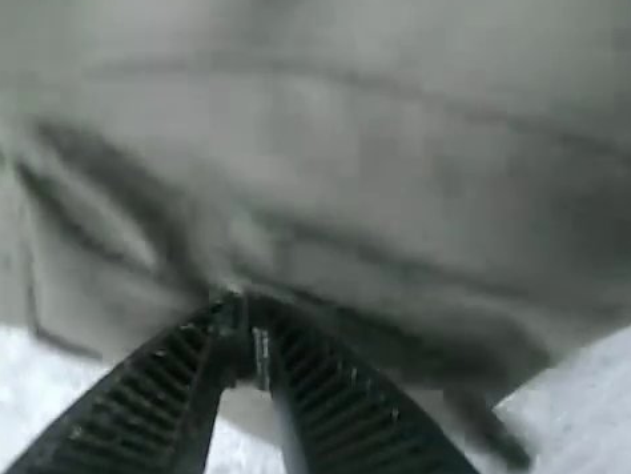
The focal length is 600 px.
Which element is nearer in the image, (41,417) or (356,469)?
(356,469)

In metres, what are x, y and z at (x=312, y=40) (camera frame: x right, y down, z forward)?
(-0.001, -0.033, 0.101)

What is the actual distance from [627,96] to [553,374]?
0.227ft

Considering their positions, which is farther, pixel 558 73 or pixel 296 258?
pixel 296 258

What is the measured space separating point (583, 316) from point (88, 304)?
0.342 ft

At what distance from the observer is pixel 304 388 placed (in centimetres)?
10.4

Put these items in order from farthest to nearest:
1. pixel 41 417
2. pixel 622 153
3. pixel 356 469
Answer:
pixel 41 417 → pixel 622 153 → pixel 356 469

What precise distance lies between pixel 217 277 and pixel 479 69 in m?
0.065

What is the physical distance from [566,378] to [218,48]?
10.9cm

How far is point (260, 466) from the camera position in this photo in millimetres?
160

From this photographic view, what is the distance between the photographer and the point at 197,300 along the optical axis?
5.09 inches

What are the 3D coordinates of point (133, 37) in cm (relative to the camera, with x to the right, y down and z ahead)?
(-3.1, -3.4, 10.2)

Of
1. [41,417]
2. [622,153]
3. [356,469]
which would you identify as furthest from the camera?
[41,417]

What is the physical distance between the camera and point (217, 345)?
11.6 cm

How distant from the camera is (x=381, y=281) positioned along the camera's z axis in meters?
0.125

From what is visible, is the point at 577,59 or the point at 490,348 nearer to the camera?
the point at 577,59

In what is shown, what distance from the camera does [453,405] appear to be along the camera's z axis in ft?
0.465

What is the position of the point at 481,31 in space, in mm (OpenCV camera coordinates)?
(27, -33, 100)

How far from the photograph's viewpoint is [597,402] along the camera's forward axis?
5.88 inches

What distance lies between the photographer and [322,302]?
0.419 ft

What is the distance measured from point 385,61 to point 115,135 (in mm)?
51

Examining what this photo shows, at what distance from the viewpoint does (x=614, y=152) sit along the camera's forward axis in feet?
0.358

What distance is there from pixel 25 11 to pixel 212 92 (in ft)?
0.111
